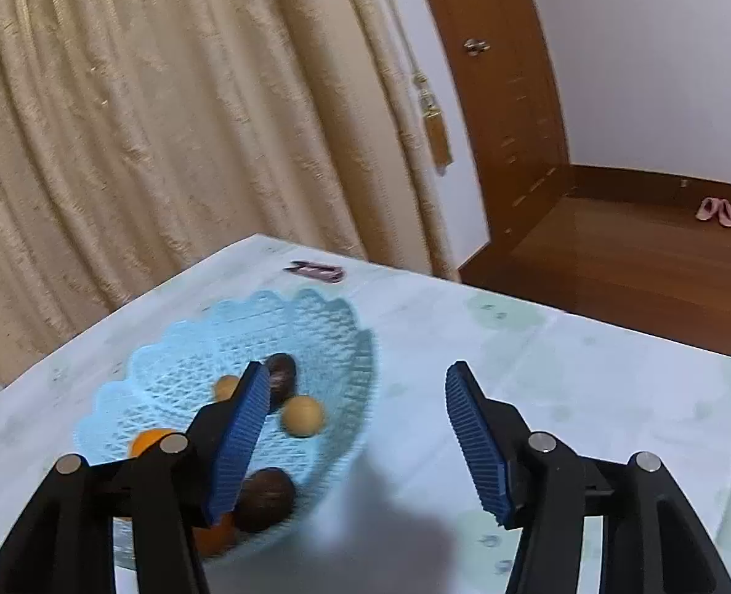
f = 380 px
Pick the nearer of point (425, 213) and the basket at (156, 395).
It looks like the basket at (156, 395) is nearer.
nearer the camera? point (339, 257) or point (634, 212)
Point (339, 257) is in front.
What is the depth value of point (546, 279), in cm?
That's 149.4 cm.
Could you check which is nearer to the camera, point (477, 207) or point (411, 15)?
The closer one is point (411, 15).
